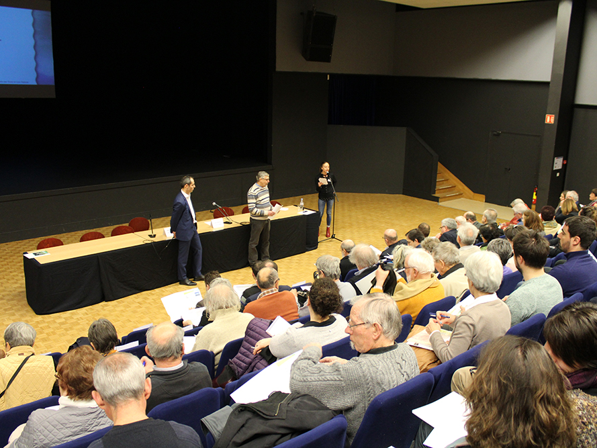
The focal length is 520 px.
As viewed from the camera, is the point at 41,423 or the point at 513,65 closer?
the point at 41,423

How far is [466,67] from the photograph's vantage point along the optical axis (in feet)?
42.6

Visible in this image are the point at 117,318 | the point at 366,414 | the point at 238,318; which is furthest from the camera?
the point at 117,318

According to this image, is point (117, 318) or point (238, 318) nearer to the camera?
point (238, 318)

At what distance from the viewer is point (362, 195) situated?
45.6ft

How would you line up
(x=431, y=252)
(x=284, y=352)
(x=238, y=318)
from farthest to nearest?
(x=431, y=252) → (x=238, y=318) → (x=284, y=352)

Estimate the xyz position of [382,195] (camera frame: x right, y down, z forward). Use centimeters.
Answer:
(229, -79, 1416)

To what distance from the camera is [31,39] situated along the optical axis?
370 inches

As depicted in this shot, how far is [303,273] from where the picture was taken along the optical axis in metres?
8.12

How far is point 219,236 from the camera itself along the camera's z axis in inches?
316

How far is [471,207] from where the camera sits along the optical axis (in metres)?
12.8

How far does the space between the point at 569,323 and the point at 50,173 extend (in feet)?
35.2

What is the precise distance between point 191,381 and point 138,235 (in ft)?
16.9

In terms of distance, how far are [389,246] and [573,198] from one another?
361 centimetres

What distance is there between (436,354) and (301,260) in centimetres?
592

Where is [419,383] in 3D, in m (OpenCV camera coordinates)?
(0.54, 0.71, 2.31)

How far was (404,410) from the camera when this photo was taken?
232cm

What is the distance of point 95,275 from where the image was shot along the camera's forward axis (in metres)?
6.79

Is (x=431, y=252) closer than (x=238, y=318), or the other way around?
(x=238, y=318)

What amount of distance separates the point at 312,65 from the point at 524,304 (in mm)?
10005

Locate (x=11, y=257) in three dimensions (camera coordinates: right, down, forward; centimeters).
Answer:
(-462, 54, 837)

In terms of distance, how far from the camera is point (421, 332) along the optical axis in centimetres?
314

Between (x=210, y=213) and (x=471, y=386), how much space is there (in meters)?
10.2
